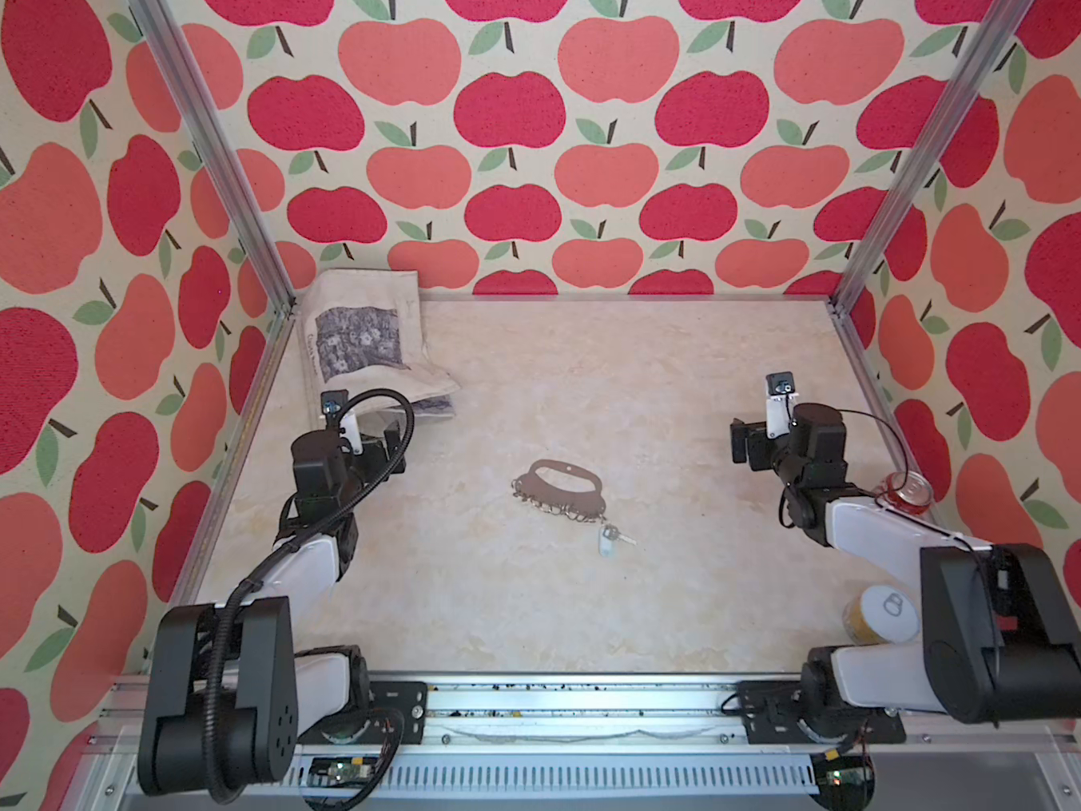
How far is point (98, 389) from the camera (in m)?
0.752
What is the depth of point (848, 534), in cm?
62.7
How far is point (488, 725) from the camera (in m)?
0.746
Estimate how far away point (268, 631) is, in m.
0.444
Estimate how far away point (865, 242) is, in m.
1.141
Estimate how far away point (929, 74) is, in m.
0.918
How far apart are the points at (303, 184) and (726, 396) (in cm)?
88.2
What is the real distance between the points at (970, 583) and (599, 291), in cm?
90.2
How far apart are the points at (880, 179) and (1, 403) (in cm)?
131.8
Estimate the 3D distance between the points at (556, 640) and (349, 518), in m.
0.342
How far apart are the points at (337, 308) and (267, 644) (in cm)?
74.1
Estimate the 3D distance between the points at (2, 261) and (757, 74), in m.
1.033
